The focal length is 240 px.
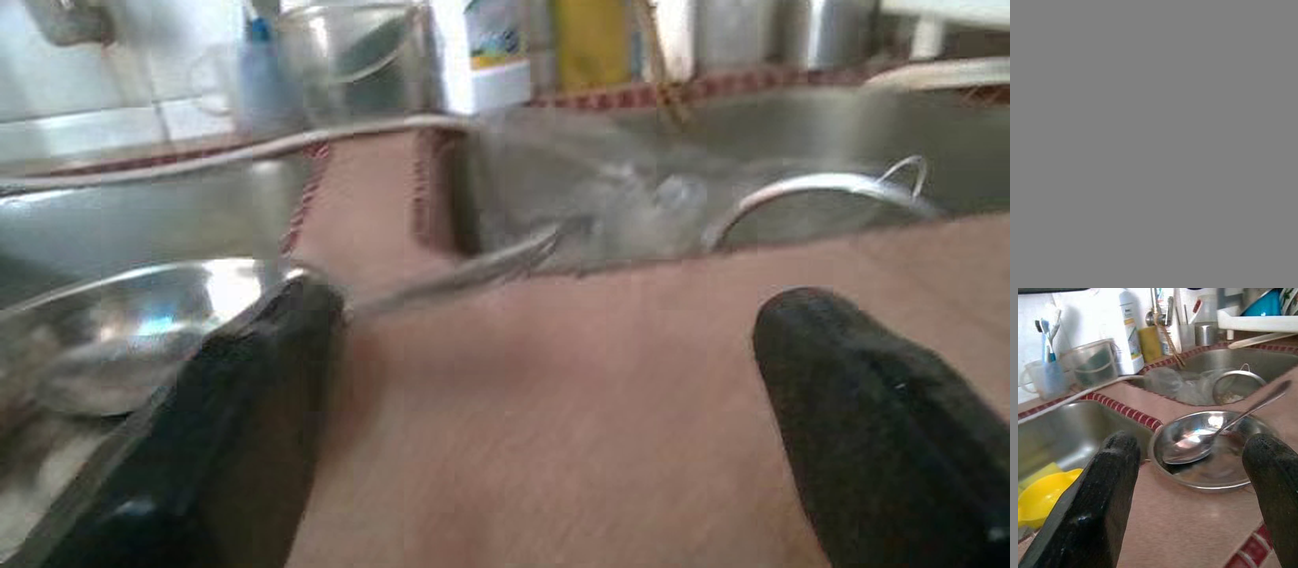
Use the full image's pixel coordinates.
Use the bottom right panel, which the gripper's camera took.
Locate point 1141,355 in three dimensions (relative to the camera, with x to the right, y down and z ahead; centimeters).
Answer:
(-4.3, -19.1, 62.7)

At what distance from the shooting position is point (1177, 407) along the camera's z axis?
0.411 meters

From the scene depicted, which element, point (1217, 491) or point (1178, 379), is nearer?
point (1217, 491)

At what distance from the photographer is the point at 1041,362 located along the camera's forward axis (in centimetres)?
51.9

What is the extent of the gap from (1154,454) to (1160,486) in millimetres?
37

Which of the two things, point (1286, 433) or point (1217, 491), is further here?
point (1286, 433)

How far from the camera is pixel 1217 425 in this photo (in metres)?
0.309

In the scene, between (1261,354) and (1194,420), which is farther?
(1261,354)

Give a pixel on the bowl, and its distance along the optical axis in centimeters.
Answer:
(1210,448), 29.0 centimeters

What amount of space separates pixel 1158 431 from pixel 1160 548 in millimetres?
140

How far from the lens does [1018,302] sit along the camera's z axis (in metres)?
0.502

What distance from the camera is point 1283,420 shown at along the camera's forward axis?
1.053 ft

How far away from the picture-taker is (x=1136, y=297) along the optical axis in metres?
0.653

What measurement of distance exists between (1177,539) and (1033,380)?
18.49 inches

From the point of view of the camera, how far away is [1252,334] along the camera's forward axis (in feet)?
2.404

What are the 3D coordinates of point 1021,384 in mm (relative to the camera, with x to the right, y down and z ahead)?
(-305, -97, 548)

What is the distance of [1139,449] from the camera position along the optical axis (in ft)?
0.347

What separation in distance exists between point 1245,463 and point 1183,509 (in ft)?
0.452
